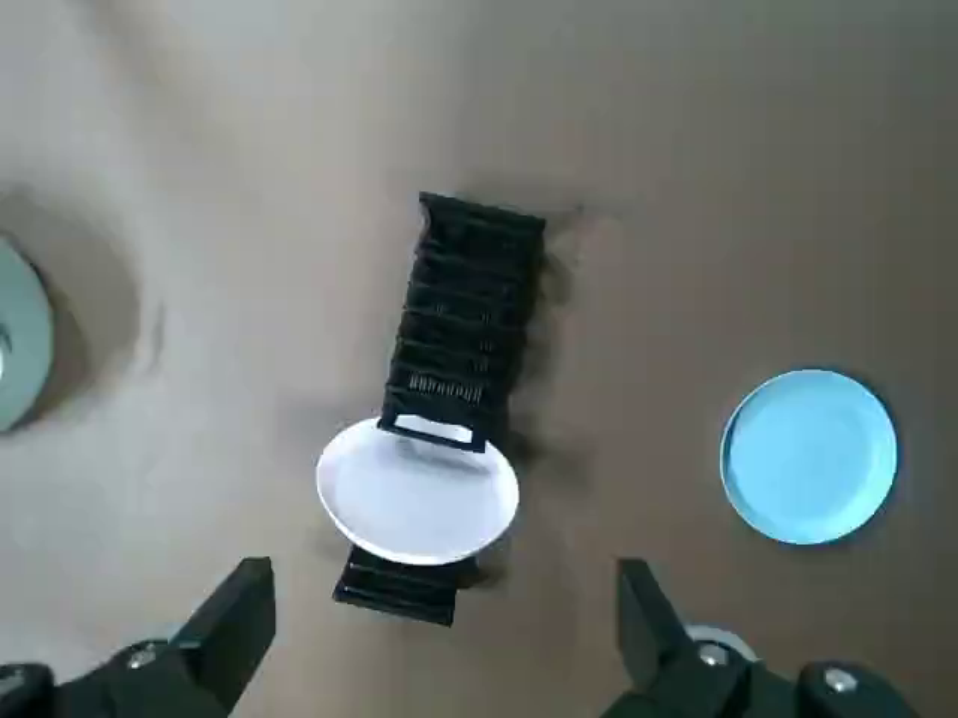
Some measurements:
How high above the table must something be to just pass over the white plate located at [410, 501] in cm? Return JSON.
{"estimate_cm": 16.0}

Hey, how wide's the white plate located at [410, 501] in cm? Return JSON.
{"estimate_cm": 17.7}

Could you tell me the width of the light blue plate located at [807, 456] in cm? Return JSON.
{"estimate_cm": 17.9}

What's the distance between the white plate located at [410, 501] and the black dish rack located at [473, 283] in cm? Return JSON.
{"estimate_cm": 21.9}

